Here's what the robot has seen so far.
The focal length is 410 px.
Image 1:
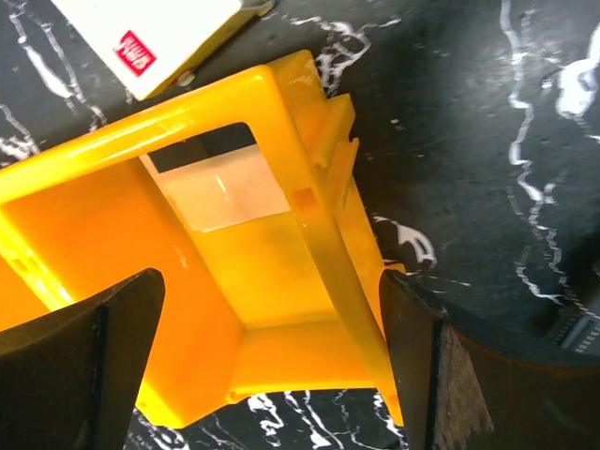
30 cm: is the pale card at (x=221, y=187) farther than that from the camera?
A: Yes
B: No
B
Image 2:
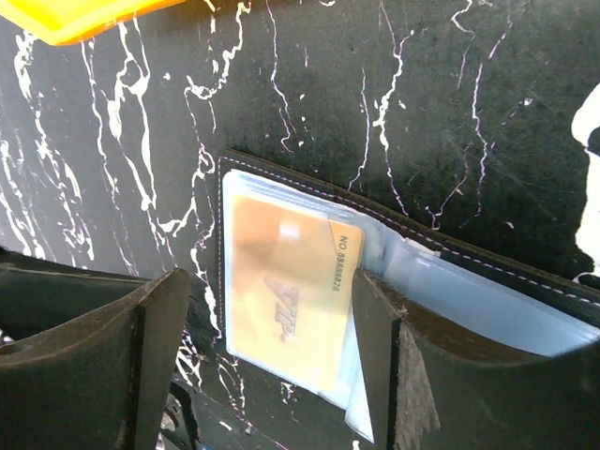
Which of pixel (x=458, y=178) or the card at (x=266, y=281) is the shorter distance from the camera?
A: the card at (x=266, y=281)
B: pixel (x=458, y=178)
B
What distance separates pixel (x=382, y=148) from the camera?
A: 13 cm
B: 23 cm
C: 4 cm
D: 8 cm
A
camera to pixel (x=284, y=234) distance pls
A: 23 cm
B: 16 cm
B
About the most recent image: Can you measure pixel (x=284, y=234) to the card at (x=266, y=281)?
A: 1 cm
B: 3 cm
B
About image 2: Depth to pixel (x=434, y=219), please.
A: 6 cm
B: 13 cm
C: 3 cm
B
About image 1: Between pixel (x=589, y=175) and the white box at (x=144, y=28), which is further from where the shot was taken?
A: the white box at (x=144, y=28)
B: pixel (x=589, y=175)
B
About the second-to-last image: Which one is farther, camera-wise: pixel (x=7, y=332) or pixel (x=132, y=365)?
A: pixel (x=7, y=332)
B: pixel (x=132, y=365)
B
